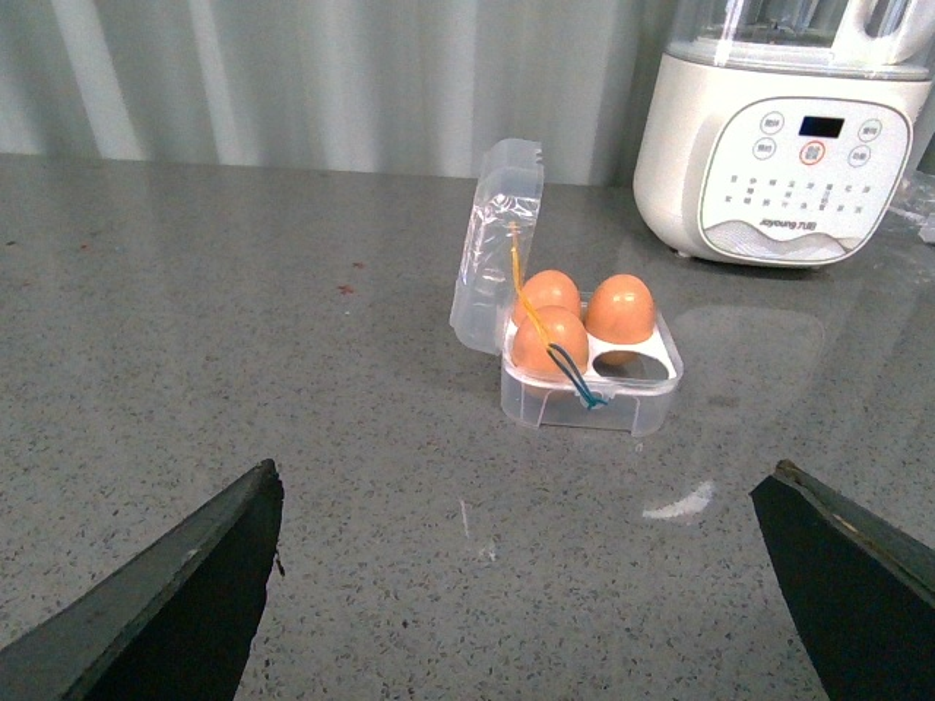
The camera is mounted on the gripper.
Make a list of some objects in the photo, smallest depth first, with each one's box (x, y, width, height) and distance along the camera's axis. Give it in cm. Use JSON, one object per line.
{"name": "clear plastic egg carton", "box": [450, 139, 234, 298], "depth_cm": 30.7}
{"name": "brown egg", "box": [511, 305, 78, 72], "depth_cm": 31.1}
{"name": "brown egg", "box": [584, 275, 72, 70], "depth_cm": 33.8}
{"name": "brown egg", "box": [513, 270, 68, 57], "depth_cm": 34.4}
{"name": "white blender", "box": [634, 0, 301, 267], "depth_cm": 44.4}

